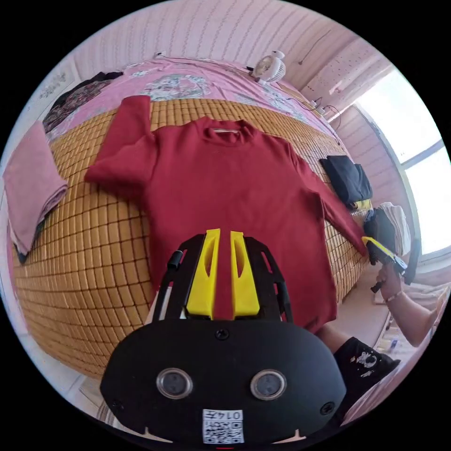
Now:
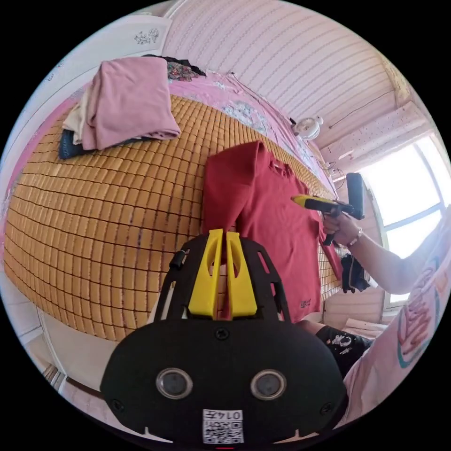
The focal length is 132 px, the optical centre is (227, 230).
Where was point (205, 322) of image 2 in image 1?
on the gripper
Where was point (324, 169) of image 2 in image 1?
[311, 110]
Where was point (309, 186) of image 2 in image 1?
[294, 138]
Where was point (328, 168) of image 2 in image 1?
[316, 107]
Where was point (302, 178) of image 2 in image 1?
[278, 130]
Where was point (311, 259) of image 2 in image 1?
[315, 258]
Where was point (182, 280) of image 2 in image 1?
on the gripper
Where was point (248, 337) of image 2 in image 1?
on the gripper
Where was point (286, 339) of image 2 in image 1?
on the gripper
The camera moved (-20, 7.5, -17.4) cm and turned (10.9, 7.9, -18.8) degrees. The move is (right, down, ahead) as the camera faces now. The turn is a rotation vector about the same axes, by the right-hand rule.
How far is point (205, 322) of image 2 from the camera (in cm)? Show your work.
Match in image 1: it moves with the camera, so can't triangulate
Estimated depth ≈ 5.0 cm
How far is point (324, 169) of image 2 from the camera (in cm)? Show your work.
Match in image 1: (311, 110)
Lens distortion: too large to triangulate
Estimated depth ≈ 106.2 cm
